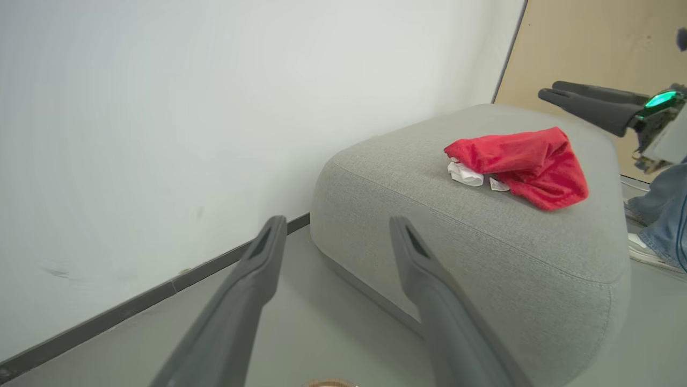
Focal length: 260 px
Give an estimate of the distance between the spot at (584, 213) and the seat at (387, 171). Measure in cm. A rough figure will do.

Approx. 33 cm.

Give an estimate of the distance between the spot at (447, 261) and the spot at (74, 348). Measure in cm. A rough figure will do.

Approx. 78 cm.

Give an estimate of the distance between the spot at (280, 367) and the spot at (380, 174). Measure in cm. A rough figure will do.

Approx. 45 cm.

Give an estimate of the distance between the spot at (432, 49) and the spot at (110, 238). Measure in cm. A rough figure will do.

Approx. 120 cm.

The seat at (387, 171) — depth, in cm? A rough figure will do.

Approx. 51 cm.

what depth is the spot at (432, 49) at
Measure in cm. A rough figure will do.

Approx. 103 cm.

